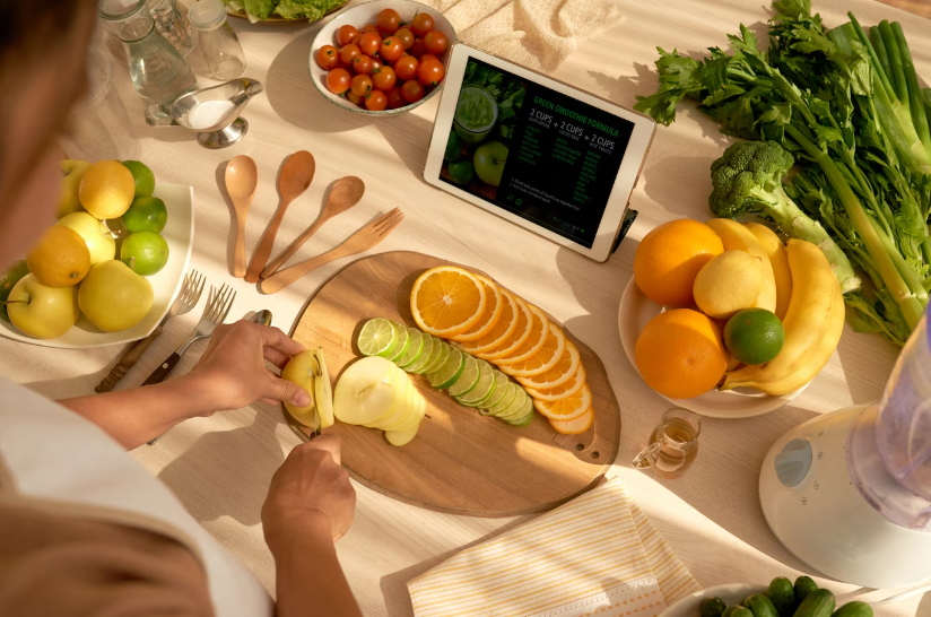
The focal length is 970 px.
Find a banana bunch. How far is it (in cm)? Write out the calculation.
Position in the image: (801, 324)
Edge pixels: (774, 394), (826, 259)
Apparent size = √((826 - 774)² + (394 - 259)²) = 145 px
Physical size ≈ 14.1 cm
Depth = focal length × physical size / apparent size = 970 × 14.1 / 145 = 94.3 cm
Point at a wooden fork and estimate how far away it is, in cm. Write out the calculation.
Position in the image: (336, 253)
Edge pixels: (261, 289), (403, 216)
Apparent size = √((403 - 261)² + (289 - 216)²) = 160 px
Physical size ≈ 17.8 cm
Depth = focal length × physical size / apparent size = 970 × 17.8 / 160 = 107.9 cm
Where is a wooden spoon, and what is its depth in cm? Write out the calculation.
Position in the image: (288, 192)
Edge pixels: (249, 281), (306, 150)
Apparent size = √((306 - 249)² + (281 - 150)²) = 143 px
Physical size ≈ 16.5 cm
Depth = focal length × physical size / apparent size = 970 × 16.5 / 143 = 111.9 cm
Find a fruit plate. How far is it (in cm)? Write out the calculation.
Position in the image: (707, 401)
Edge pixels: (619, 309), (759, 415)
Apparent size = √((759 - 619)² + (415 - 309)²) = 176 px
Physical size ≈ 17.6 cm
Depth = focal length × physical size / apparent size = 970 × 17.6 / 176 = 97.0 cm
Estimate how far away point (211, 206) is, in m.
1.116
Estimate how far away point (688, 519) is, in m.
0.932
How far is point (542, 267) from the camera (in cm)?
108.3
